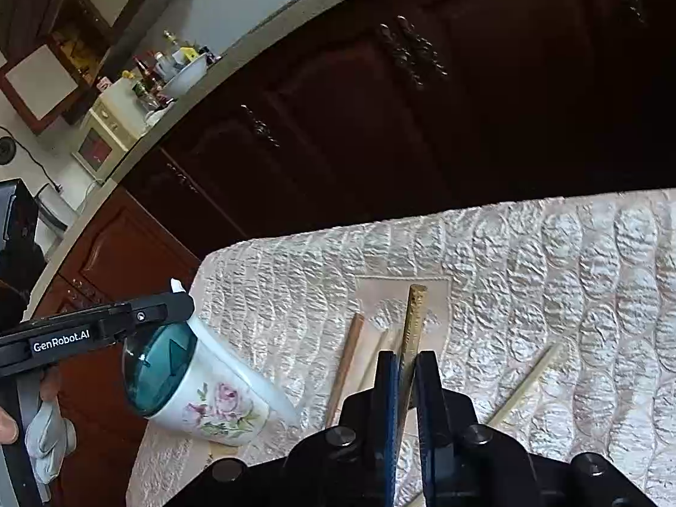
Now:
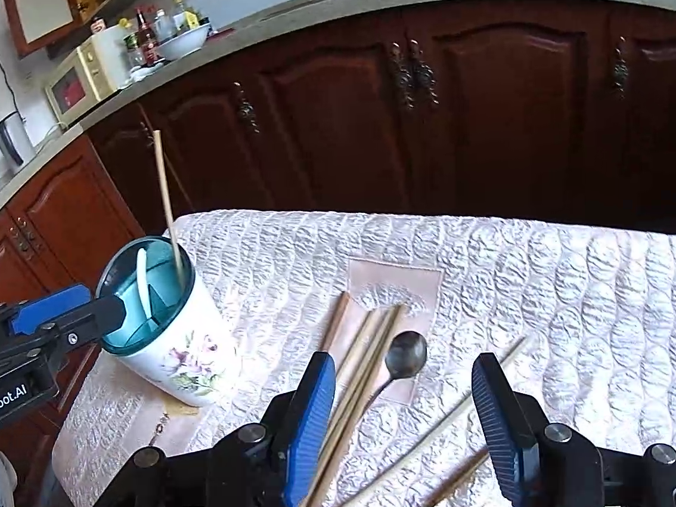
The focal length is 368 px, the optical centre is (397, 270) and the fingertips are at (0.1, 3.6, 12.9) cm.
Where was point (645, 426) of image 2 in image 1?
out of view
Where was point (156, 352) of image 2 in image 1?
[174, 410]
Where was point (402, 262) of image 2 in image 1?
[407, 274]
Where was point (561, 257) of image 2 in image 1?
[584, 242]
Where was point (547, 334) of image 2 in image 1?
[577, 340]
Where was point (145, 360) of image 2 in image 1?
[167, 418]
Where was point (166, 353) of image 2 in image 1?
[183, 410]
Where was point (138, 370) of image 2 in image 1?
[168, 425]
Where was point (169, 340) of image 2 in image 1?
[183, 397]
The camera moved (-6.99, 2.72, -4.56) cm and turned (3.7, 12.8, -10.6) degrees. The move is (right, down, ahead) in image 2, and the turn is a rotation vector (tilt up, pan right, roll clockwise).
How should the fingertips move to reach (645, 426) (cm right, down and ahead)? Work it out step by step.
Same point in image 1: out of view, so can't triangulate
Depth ≈ 22.2 cm
Right of the camera ≈ 19.5 cm
Down from the camera ≈ 12.2 cm
From the fingertips = (right, down, depth) − fingertips = (19.5, 12.2, 22.2) − (0.1, 3.6, 12.9) = (19.4, 8.6, 9.3) cm
If I closed now, would that point be between the fingertips? no
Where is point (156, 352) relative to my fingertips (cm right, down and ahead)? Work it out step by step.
Same point in image 1: (174, 410)
Lens distortion: too large to triangulate
Depth ≈ 24.7 cm
Right of the camera ≈ -19.6 cm
Down from the camera ≈ 6.6 cm
From the fingertips = (right, down, depth) − fingertips = (-19.6, 6.6, 24.7) − (0.1, 3.6, 12.9) = (-19.7, 3.0, 11.8) cm
If I closed now, would that point be between the fingertips? no
